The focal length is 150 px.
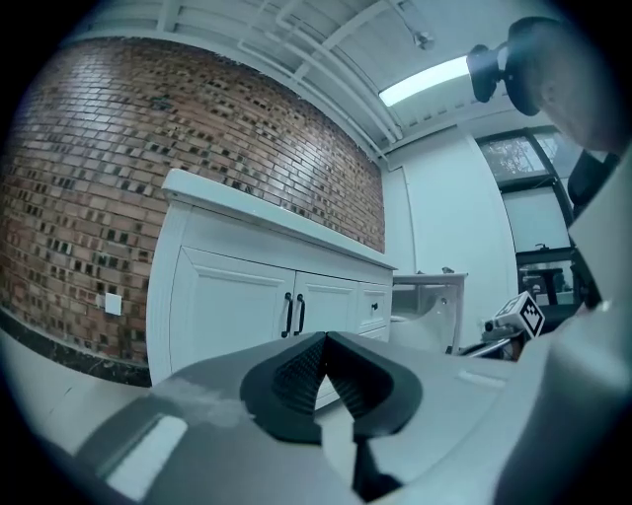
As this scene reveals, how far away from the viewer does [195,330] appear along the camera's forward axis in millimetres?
232

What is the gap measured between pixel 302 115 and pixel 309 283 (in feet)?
5.19

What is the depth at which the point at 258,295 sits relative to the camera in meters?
0.33

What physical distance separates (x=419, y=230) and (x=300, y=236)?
1699 millimetres

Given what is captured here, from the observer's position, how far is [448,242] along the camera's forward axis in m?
1.28

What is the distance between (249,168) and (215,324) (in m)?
0.86

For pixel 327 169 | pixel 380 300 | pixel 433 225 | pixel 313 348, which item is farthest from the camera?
pixel 433 225

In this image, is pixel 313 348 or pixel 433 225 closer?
pixel 313 348

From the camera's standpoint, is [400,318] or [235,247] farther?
[400,318]

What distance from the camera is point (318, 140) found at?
4.005ft

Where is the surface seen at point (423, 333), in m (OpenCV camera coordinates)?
(0.728, 0.559, 0.842)

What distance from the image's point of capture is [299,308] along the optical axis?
0.40 metres

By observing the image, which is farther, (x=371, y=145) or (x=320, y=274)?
(x=371, y=145)

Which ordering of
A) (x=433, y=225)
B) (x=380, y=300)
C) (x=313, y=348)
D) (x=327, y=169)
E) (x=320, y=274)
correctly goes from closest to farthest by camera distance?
(x=313, y=348)
(x=320, y=274)
(x=380, y=300)
(x=327, y=169)
(x=433, y=225)

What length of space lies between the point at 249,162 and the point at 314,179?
1.697ft

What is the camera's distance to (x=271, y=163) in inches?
34.51

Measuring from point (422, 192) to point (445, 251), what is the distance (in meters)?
0.80

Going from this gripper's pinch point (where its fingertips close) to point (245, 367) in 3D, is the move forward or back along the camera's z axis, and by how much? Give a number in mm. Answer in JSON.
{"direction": "back", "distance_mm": 55}

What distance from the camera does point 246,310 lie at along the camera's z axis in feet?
1.02

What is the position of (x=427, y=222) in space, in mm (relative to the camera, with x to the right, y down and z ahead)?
(1259, -370, 1494)

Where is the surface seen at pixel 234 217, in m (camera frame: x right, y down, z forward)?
(-0.192, -0.084, 0.308)

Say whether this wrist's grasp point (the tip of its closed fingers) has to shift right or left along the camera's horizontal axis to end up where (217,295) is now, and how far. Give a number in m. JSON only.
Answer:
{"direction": "left", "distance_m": 0.222}

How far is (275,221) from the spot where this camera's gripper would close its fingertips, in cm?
28.9

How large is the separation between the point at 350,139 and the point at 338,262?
6.252 feet

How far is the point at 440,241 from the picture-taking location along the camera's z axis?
1.35 m

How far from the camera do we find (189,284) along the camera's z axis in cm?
24.0

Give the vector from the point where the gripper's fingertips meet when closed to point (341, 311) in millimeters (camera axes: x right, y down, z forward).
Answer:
(73, 154, 405)
